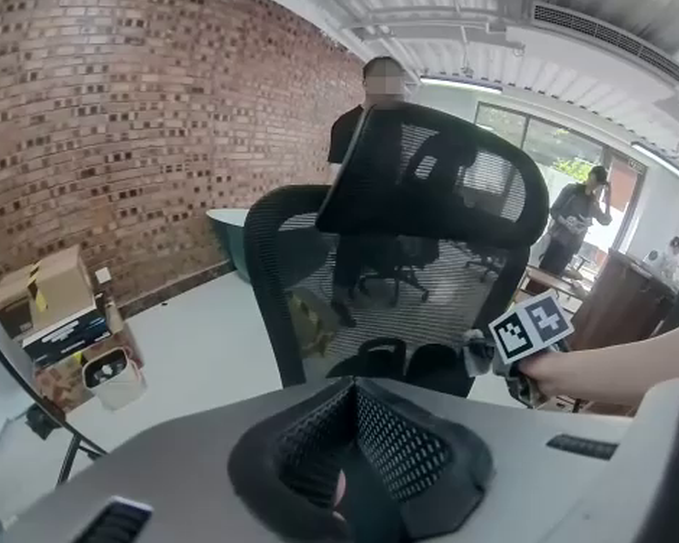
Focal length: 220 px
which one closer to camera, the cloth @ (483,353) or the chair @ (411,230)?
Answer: the chair
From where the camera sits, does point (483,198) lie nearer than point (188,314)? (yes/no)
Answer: yes
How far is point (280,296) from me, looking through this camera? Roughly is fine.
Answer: 283 mm
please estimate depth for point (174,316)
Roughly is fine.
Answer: 1310 mm
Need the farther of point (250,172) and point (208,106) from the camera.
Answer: point (250,172)
